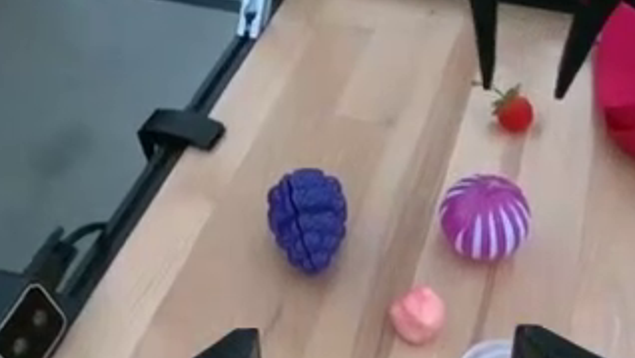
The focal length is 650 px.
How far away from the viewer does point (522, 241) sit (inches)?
15.9

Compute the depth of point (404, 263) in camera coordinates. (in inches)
15.6

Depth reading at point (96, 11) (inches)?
81.9

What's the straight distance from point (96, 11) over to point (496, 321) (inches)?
78.1

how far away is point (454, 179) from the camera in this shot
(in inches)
17.4

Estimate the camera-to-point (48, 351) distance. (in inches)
14.0

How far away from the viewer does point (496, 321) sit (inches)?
14.4

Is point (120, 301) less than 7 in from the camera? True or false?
false

